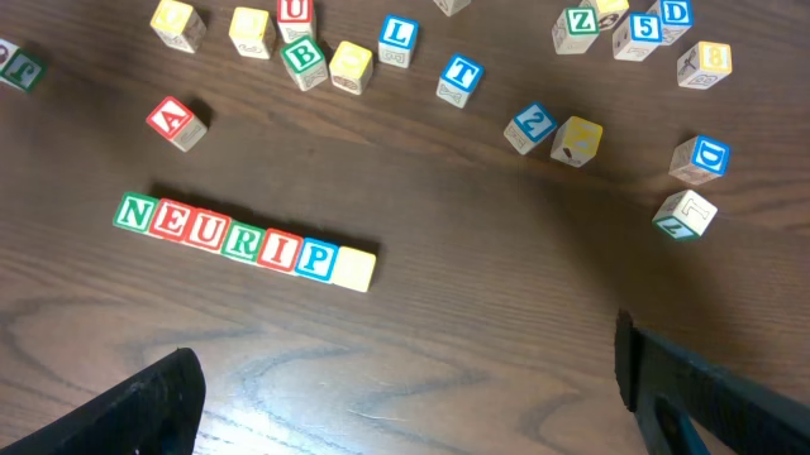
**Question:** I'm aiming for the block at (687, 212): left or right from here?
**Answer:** right

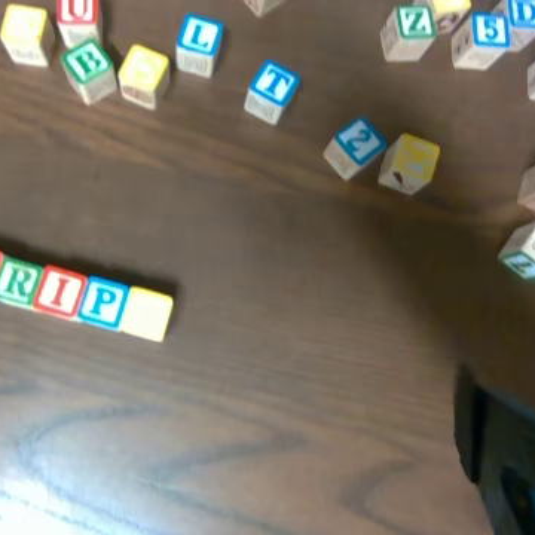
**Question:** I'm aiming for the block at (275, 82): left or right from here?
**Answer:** right

